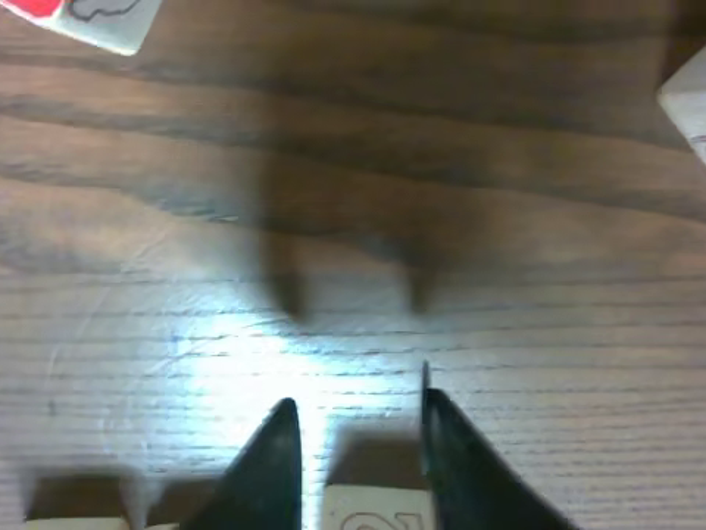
Input: please estimate depth for the point at x=336, y=380
Output: 12.1 centimeters
Input: Find the distance between the point at x=178, y=398 and the camera.
Output: 12.2 centimeters
Input: The point at x=280, y=189 is how far from the point at x=281, y=199?
Output: 0.2 centimeters
Input: How far does the camera sit from the point at x=281, y=199?
Output: 10.9 centimeters
Input: If you measured straight from the point at x=280, y=231 to the point at x=431, y=119 with a ruler, what would you get?
Output: 4.2 centimeters
Input: Need depth of the point at x=280, y=231 from the camera.
Output: 11.1 centimeters
